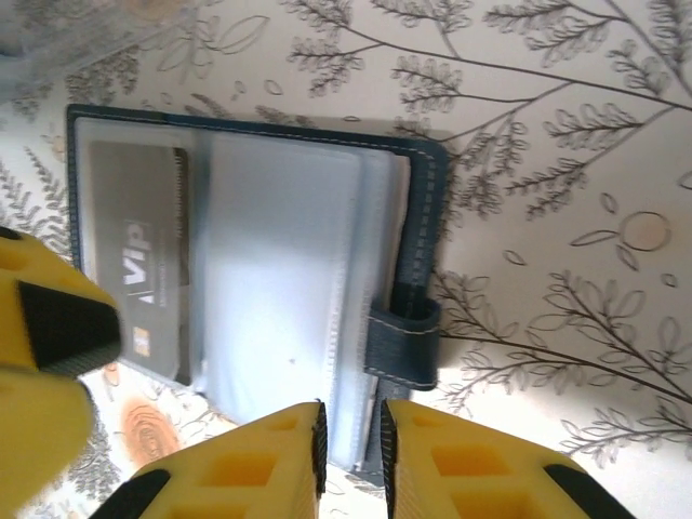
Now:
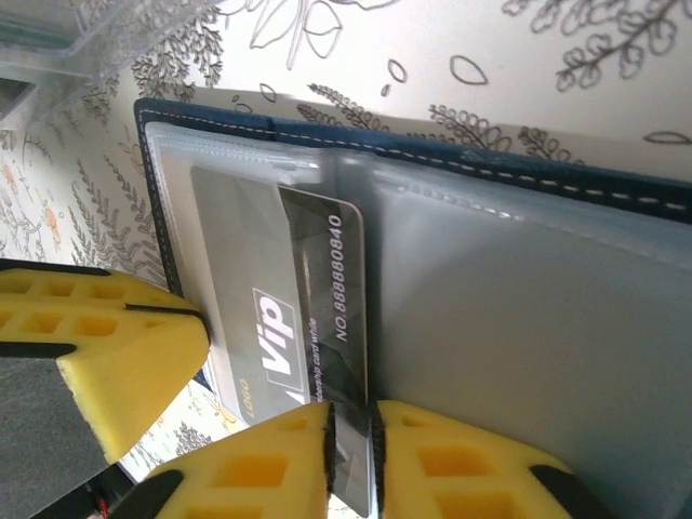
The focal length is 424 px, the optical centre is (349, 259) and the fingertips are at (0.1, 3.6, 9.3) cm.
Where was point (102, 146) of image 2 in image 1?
[24, 139]
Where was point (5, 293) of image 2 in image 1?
out of view
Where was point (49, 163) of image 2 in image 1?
out of view
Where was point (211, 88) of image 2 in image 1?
[127, 94]
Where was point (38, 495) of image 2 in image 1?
out of view
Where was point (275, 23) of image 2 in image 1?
[174, 57]
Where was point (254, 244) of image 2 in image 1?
[144, 192]
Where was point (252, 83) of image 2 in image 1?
[156, 92]
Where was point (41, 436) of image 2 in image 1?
out of view
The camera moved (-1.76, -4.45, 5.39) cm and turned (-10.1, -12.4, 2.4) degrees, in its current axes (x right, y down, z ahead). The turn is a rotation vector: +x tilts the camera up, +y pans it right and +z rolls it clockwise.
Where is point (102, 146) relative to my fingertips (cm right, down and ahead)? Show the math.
Same point in image 1: (24, 139)
Lens distortion: small
Corrected for the turn = (24, 139) rotated by (10.1, 12.4, -2.4) degrees = (131, 86)
Parallax in y = 86 - 146 = -60 px
Pixels from centre = 86 - 259 = -173 px
Depth = (focal length * move down - pixels from centre * move ahead) / parallax = (424 * (-4.45) - (-173) * 5.39) / (-60) = (-1886.8 - (-932.47)) / (-60) = -954.33 / (-60) = 15.9 cm
Right of the camera: about -9.4 cm
Down from the camera: about -4.3 cm
Offset = (right, down, depth) - fingertips = (-9.4, -4.3, 15.9) - (0.1, 3.6, 9.3) = (-9.5, -7.9, 6.6) cm
Between the fingers? no
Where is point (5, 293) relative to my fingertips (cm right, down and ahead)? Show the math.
Same point in image 1: out of view, so can't triangulate
Depth by eye: about 11.5 cm
Right of the camera: about -9.5 cm
Down from the camera: about 0.9 cm
Offset = (right, down, depth) - fingertips = (-9.5, 0.9, 11.5) - (0.1, 3.6, 9.3) = (-9.6, -2.7, 2.2) cm
Between the fingers? no
